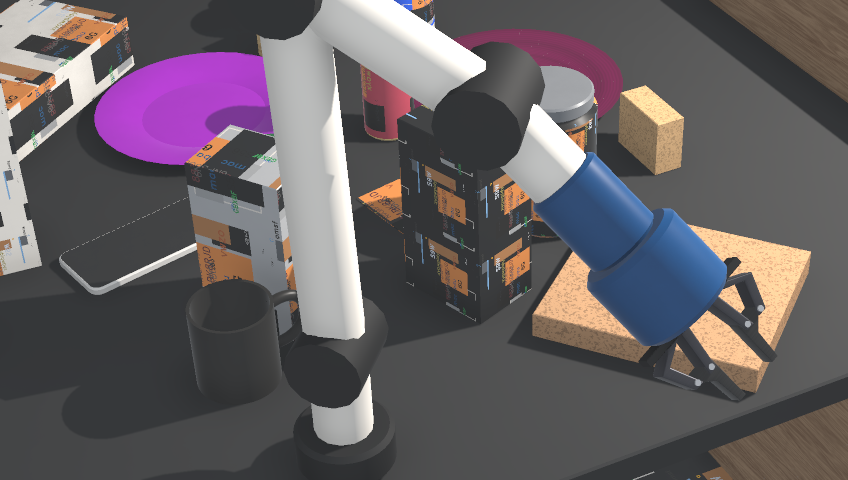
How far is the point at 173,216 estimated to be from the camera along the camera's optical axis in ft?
5.129

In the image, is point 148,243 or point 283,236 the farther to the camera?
point 148,243

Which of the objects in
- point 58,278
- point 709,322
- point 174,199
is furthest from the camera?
point 174,199

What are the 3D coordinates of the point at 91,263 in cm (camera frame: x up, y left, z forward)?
(-2.2, 31.1, 150.6)

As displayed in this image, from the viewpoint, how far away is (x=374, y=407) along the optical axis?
1288 mm

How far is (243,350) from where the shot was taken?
131.8cm

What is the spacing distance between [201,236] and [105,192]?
25.6cm

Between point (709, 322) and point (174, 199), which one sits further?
point (174, 199)

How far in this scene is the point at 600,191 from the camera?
107.4 cm

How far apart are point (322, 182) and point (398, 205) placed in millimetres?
466

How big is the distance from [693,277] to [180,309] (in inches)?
21.85

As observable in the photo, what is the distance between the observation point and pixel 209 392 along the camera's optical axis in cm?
135.2

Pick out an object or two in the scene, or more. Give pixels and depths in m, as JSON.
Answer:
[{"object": "box", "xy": [461, 226], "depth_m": 1.377}, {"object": "phone", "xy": [132, 249], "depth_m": 1.522}]

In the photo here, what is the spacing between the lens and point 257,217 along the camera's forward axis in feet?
4.427

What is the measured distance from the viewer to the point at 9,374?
139.4cm

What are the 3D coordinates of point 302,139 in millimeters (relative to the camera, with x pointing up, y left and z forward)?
(68, 82, 1091)

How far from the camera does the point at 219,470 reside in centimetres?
128.7

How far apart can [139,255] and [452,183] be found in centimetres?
33.6
